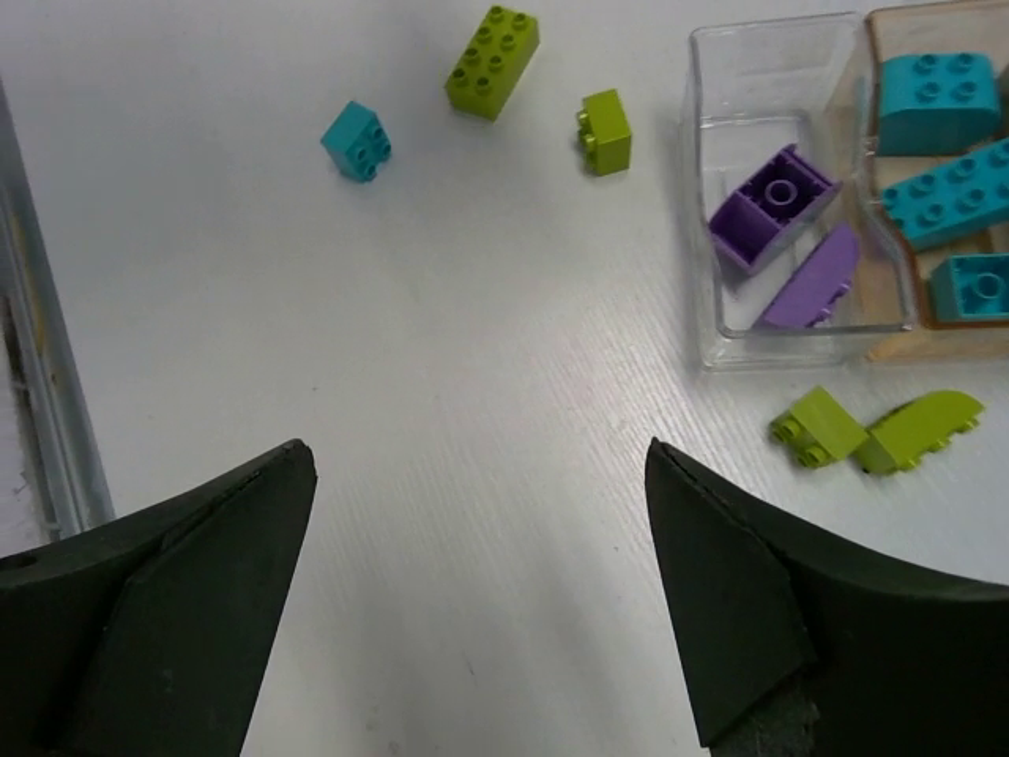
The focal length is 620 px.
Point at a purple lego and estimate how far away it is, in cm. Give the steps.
Pixel: (807, 298)
Opposite edges: (796, 269), (836, 300)
Span in the image = √((836 - 796)² + (300 - 269)²) = 51 px
Actual span ≈ 2.3 cm
Depth = focal length × actual span / span in the image = 620 × 2.3 / 51 = 28.0 cm
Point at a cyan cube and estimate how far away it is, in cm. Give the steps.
Pixel: (355, 141)
Opposite edges: (339, 169), (377, 118)
Span in the image = √((377 - 339)² + (169 - 118)²) = 64 px
Actual span ≈ 3.7 cm
Depth = focal length × actual span / span in the image = 620 × 3.7 / 64 = 35.8 cm
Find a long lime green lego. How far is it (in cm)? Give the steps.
Pixel: (481, 82)
Opposite edges: (467, 47), (519, 76)
Span in the image = √((519 - 467)² + (76 - 47)²) = 60 px
Actual span ≈ 3.5 cm
Depth = focal length × actual span / span in the image = 620 × 3.5 / 60 = 36.2 cm
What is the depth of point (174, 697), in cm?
8.8
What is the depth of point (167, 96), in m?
0.420
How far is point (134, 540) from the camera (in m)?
0.086
